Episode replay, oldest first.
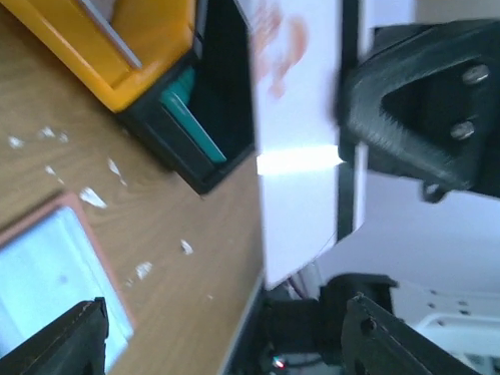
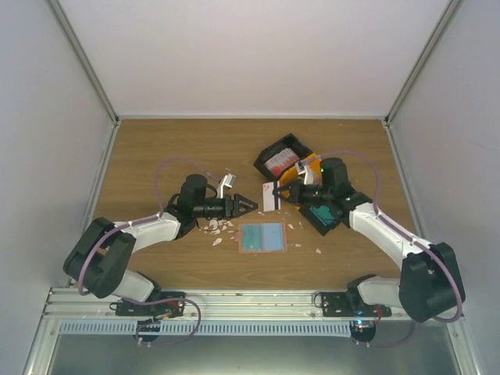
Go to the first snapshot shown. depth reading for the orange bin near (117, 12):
29.8 cm
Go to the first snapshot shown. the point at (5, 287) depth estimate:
17.8 cm
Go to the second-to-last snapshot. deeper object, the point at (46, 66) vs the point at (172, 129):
the point at (172, 129)
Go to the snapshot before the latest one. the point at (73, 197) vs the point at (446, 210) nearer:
the point at (73, 197)
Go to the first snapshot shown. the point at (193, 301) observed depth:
35.2 cm
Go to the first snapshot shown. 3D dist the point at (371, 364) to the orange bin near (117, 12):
30.6 cm
